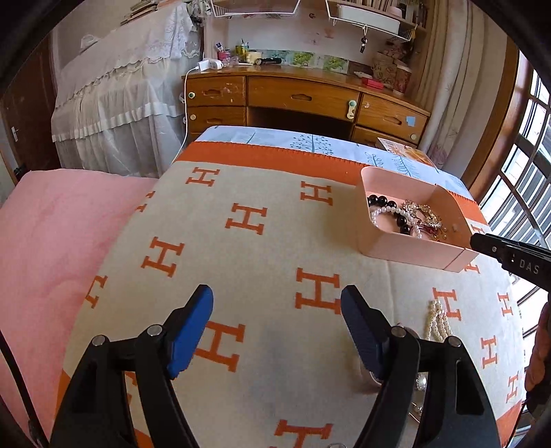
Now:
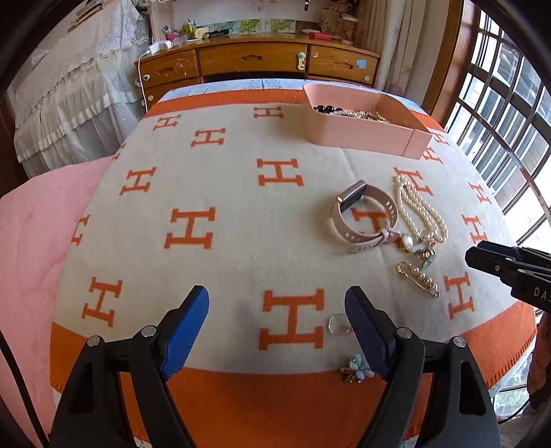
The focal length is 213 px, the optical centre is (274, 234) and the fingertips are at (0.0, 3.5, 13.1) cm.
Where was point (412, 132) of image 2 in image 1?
[461, 250]
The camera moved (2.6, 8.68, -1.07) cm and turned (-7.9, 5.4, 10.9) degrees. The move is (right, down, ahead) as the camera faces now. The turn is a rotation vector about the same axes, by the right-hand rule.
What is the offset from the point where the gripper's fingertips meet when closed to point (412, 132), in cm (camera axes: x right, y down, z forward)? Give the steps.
Match in image 1: (461, 250)
Lens distortion: too large to triangulate
Depth ≈ 21.4 cm
Right of the camera ≈ 18.3 cm
Down from the camera ≈ -13.5 cm
From the fingertips = (right, down, depth) − fingertips = (18.3, -13.5, 21.4) − (0.0, 3.5, 13.1) = (18.3, -17.0, 8.3) cm
Would the fingertips close on that exact spot? no
